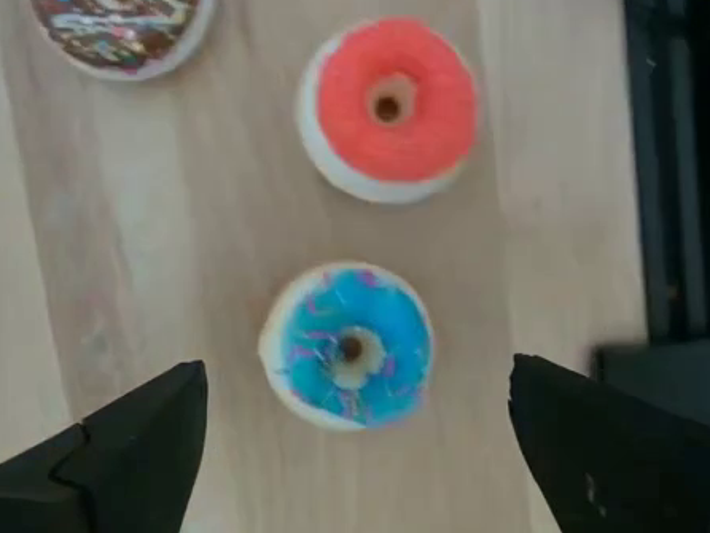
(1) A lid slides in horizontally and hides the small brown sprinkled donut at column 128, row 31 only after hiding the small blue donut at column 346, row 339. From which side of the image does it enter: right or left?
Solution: Right
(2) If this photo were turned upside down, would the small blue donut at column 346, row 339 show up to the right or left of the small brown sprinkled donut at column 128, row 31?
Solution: Left
